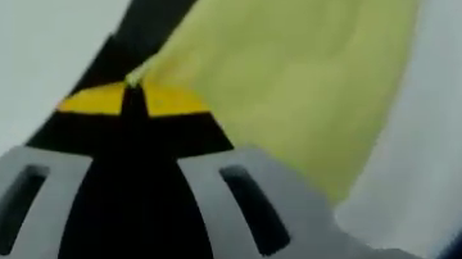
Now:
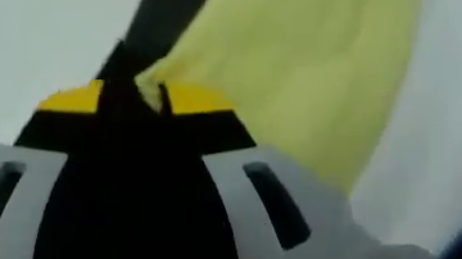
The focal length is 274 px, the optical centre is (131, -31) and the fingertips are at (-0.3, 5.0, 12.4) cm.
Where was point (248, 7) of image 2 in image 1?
[238, 2]
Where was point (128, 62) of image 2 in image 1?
[118, 58]
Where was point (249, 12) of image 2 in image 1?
[239, 7]
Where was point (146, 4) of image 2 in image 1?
out of view
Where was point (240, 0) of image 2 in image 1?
out of view
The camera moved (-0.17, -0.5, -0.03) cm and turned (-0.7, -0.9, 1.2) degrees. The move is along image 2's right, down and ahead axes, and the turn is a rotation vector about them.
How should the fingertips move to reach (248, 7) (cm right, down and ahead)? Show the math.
Same point in image 1: (238, 2)
Lens distortion: small
Corrected for the turn = (238, 2) rotated by (0.7, 0.9, -1.2) degrees = (243, -3)
Shift in y = -3 - 7 = -10 px
Pixels from centre = -3 - (-31) = 28 px
Depth = (focal length * move down - pixels from centre * move ahead) / shift = (274 * (-0.5) - 28 * (-0.03)) / (-10) = (-137 - (-0.84)) / (-10) = -136.16 / (-10) = 13.6 cm
Right of the camera ≈ 6.3 cm
Down from the camera ≈ 2.0 cm
From the fingertips = (right, down, depth) - fingertips = (6.3, 2.0, 13.6) - (-0.3, 5.0, 12.4) = (6.6, -3.0, 1.2) cm
If I closed now, would that point be between the fingertips? no
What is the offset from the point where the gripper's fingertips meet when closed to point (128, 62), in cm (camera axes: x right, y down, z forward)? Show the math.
Same point in image 1: (118, 58)
Lens distortion: small
Corrected for the turn = (118, 58) rotated by (0.7, 0.9, -1.2) degrees = (124, 54)
Shift in y = 54 - 62 = -8 px, too small to triangulate
Estimated depth ≈ 13.5 cm
Right of the camera ≈ -0.1 cm
Down from the camera ≈ 4.8 cm
From the fingertips = (right, down, depth) - fingertips = (-0.1, 4.8, 13.5) - (-0.3, 5.0, 12.4) = (0.2, -0.2, 1.1) cm
If I closed now, would that point be between the fingertips? maybe
